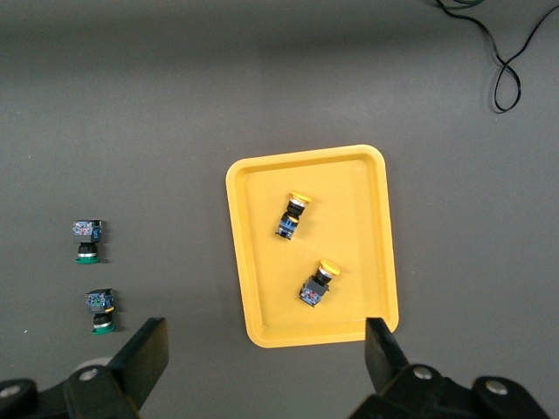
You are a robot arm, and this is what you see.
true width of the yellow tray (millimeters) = 265
